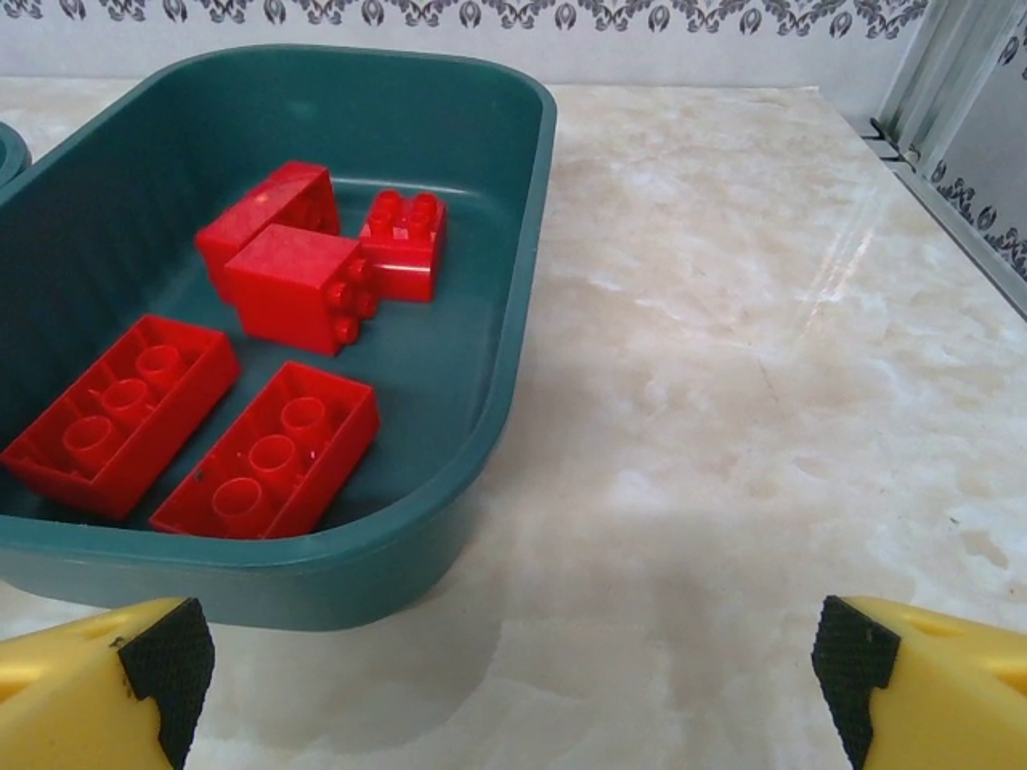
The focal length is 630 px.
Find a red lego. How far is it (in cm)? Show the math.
Pixel: (98, 448)
Opposite edges: (87, 372), (172, 457)
Size in pixels = √((172 - 87)² + (457 - 372)²) = 120 px
Physical size ≈ 3.7 cm
Distance = focal length × physical size / size in pixels = 630 × 3.7 / 120 = 19.4 cm
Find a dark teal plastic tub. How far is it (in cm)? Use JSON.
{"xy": [101, 217], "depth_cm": 21.6}
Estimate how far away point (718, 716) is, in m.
0.160
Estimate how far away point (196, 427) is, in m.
0.210
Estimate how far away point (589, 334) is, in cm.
25.6
